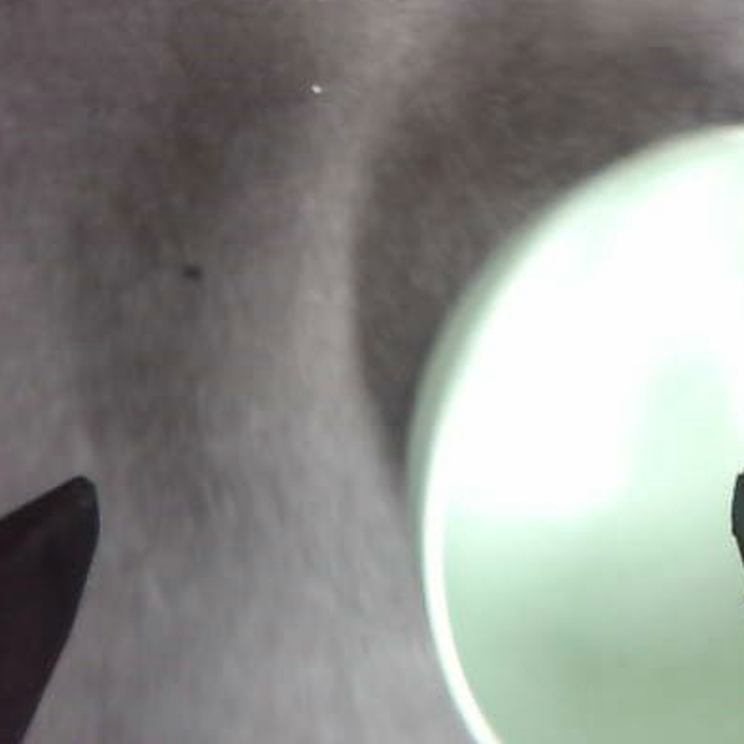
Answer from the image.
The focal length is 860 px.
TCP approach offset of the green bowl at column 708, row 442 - 0.090m
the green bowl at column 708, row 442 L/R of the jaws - Right
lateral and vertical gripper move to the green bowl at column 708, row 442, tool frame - 0.074m to the right and 0.044m down
